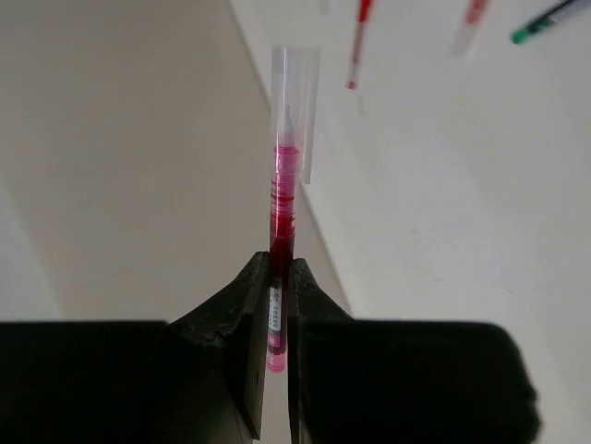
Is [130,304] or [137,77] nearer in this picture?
[130,304]

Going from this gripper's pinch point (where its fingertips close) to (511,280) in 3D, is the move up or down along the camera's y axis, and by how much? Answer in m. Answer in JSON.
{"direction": "down", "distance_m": 0.034}

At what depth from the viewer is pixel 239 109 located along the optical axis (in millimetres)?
766

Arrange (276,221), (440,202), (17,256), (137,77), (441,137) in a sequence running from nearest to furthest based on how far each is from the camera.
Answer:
(276,221), (441,137), (440,202), (17,256), (137,77)

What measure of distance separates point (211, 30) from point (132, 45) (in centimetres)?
16.9

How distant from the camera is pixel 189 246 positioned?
684 millimetres

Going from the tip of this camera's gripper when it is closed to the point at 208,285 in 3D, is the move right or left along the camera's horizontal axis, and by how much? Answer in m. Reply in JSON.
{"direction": "left", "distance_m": 0.157}

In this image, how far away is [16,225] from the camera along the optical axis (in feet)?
2.023

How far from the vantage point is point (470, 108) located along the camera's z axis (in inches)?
12.24

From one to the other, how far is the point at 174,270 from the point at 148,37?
484 mm

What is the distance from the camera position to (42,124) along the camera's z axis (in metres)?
0.658

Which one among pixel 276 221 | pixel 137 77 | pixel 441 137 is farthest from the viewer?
pixel 137 77

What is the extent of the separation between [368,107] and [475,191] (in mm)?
177

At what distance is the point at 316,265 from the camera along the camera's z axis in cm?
74.2

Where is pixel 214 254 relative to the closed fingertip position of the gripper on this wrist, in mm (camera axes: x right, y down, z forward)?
(-148, 40, 544)

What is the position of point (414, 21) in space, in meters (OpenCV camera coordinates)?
(0.111, -0.190, 0.336)

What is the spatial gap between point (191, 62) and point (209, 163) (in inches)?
8.85

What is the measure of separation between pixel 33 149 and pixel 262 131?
42.5 cm

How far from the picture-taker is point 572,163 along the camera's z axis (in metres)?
0.248

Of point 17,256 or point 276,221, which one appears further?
point 17,256

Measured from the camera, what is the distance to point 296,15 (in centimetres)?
53.8

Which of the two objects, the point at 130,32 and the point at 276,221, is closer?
the point at 276,221

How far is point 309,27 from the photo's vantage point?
0.516m

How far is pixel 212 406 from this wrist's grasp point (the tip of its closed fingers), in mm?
89

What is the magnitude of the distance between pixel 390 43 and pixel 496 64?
5.19 inches

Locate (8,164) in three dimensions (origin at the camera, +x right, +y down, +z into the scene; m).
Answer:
(-0.506, -0.108, 0.632)

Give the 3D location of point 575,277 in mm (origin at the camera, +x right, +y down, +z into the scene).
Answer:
(213, 39, 273)
